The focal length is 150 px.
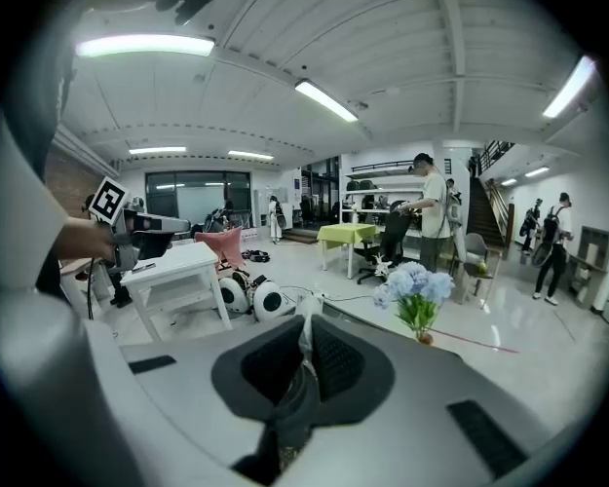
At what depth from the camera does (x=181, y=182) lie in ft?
12.24

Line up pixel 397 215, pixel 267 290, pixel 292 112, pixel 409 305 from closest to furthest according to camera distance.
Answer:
pixel 409 305, pixel 267 290, pixel 397 215, pixel 292 112

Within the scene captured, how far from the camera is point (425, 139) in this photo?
6.953 ft

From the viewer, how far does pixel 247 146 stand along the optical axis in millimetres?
3292

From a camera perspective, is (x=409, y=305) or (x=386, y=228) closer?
(x=409, y=305)

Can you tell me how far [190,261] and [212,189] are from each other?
4.82 metres

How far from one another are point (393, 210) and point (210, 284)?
1842mm

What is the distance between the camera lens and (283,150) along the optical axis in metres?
3.70

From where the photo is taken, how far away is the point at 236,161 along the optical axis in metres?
4.38

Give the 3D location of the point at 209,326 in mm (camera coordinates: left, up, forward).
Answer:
(962, -834, 1216)

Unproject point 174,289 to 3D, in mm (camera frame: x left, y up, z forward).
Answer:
(885, -313, 793)

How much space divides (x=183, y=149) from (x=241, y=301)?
10.984 ft

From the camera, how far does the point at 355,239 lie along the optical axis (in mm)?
1904

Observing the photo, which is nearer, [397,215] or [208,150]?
[397,215]

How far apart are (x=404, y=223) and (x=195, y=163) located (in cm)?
557.1

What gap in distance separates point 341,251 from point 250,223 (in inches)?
148.54

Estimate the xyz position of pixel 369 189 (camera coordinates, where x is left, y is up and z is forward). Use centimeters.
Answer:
(-140.0, 116.8, 290.8)

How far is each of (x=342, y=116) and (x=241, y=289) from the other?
2732mm

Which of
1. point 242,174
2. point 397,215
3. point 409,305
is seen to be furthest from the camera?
point 242,174

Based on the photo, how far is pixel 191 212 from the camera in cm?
407.7

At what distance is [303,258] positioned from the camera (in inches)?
121.86

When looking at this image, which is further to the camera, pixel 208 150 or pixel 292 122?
pixel 208 150

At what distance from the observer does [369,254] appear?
1803mm
